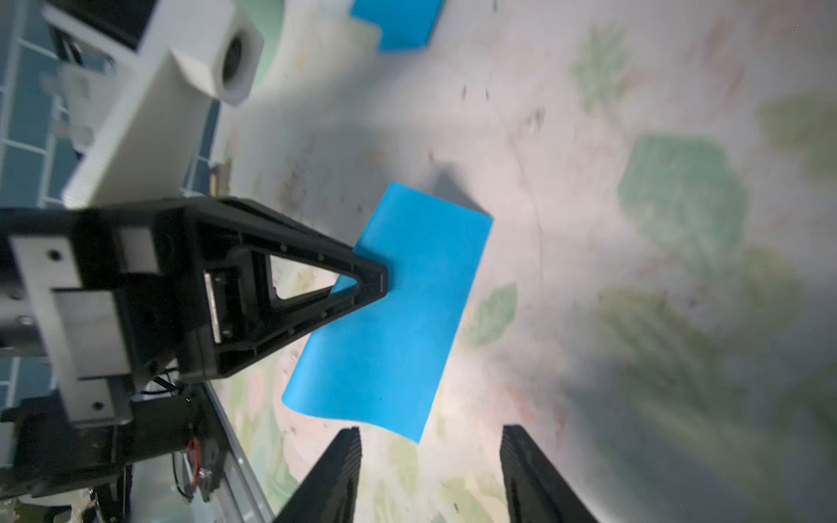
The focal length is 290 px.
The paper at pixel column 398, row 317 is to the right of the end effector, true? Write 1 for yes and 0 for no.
0

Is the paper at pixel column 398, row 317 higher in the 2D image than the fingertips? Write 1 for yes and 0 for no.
1

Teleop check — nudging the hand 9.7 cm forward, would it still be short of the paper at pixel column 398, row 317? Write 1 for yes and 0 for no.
0

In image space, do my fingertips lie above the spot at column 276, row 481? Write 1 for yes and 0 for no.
1

